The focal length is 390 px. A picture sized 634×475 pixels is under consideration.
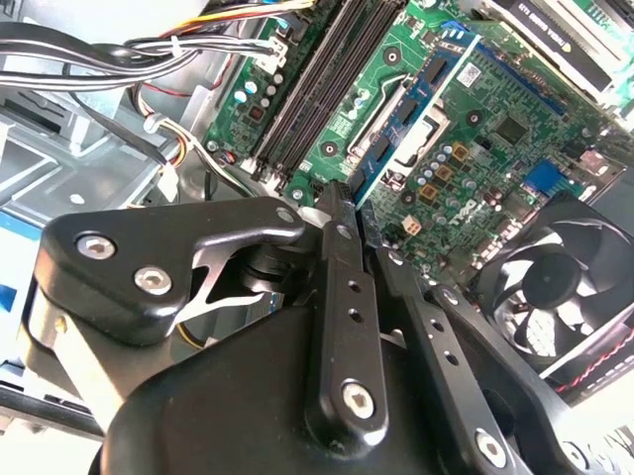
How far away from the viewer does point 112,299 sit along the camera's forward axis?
0.225 ft

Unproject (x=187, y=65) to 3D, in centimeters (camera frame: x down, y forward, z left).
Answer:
(-11.7, 27.1, 8.9)

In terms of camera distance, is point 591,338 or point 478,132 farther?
point 478,132

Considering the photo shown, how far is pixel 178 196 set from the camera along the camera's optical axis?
0.313m

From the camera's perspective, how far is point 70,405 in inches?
7.76

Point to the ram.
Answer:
(416, 110)

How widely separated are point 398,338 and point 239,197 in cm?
23.9

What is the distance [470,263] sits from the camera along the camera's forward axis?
33.6cm

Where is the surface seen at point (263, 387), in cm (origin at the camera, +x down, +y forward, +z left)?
(2.7, 6.9, 0.9)

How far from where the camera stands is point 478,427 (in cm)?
6.9

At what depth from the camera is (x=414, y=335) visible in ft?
0.298

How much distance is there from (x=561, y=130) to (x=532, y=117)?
2.6 cm

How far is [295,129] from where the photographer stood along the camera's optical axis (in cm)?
27.7

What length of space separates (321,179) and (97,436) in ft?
0.699

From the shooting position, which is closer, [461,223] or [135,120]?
[135,120]

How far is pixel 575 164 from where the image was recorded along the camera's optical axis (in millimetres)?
277

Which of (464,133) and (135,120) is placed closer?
(135,120)

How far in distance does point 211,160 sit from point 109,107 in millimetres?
75
